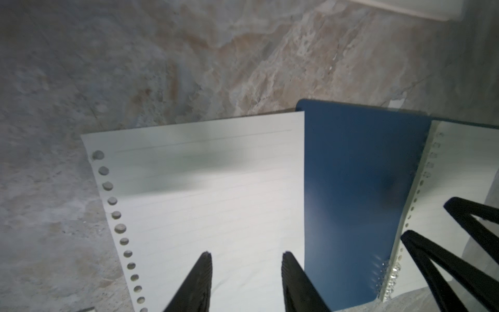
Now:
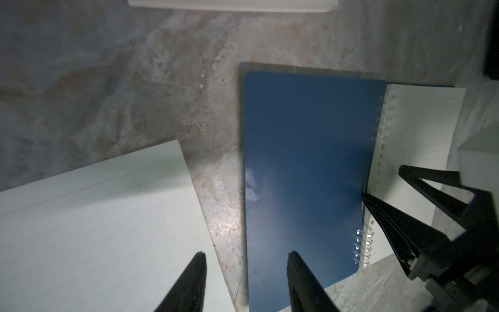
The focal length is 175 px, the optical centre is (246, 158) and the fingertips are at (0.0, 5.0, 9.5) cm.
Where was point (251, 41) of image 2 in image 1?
[377, 36]
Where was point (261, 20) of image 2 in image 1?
[390, 19]
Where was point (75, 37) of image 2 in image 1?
[255, 4]
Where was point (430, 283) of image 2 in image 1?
out of view
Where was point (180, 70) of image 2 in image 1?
[319, 51]
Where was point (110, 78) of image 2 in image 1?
[268, 46]
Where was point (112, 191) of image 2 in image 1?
[242, 146]
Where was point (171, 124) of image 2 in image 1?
[299, 97]
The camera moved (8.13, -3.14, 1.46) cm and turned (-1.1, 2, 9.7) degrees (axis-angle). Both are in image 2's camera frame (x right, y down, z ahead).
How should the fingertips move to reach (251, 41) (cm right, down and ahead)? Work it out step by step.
Match in image 1: (377, 36)
Lens distortion: small
With the camera's turn undone = (377, 36) rotated by (1.1, -2, -9.7) degrees = (347, 14)
Parallax in x = 347 - 251 = 96 px
Pixels from centre = 347 - 246 = 101 px
Depth = (focal length * move right - pixels from centre * move ahead) / parallax = (175 * 8.13 - 101 * 1.46) / 96 = (1422.75 - 147.46) / 96 = 1275.29 / 96 = 13.3 cm
Right of the camera ~ 0.4 cm
Down from the camera ~ -8.4 cm
Offset = (right, down, depth) - fingertips = (0.4, -8.4, 13.3) - (0.0, 5.0, 9.5) = (0.4, -13.4, 3.8) cm
Between the fingers? no
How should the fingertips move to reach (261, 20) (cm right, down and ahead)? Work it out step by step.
Match in image 1: (390, 19)
Lens distortion: small
With the camera's turn undone = (390, 19) rotated by (1.1, -2, -9.7) degrees = (357, -5)
Parallax in x = 357 - 261 = 96 px
Pixels from centre = 357 - 246 = 111 px
Depth = (focal length * move right - pixels from centre * move ahead) / parallax = (175 * 8.13 - 111 * 1.46) / 96 = (1422.75 - 162.06) / 96 = 1260.69 / 96 = 13.1 cm
Right of the camera ~ 1.1 cm
Down from the camera ~ -9.7 cm
Offset = (right, down, depth) - fingertips = (1.1, -9.7, 13.1) - (0.0, 5.0, 9.5) = (1.1, -14.7, 3.6) cm
Between the fingers? no
